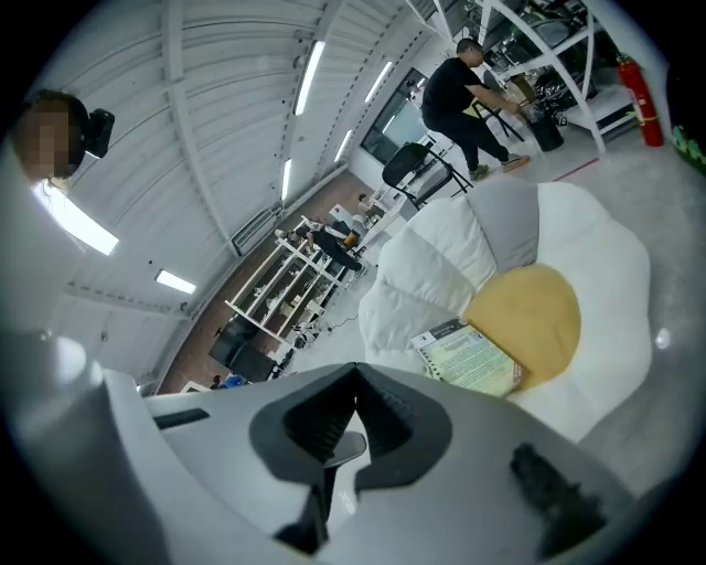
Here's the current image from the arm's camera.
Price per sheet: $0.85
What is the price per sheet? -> $0.85
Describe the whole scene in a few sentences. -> A gripper with dark jaws is in the foreground, facing a white, grey and yellow flower-shaped cushion with a spiral-bound notebook or book on it. Behind it is a bright workshop-like room with a white ribbed ceiling, strip lights, shelves and a black chair. A person in dark clothes bends over a black bin near a red fire extinguisher, and other people are further back.
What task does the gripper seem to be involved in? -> Probably picking up or placing a book on a cushion
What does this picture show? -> It shows a wide-angle view from a gripper pointed at a book on a flower-shaped cushion, with people working in the room behind.
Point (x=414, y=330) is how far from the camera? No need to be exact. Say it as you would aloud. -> Fifty-seven centimetres.
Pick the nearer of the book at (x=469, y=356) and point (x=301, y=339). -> The book at (x=469, y=356).
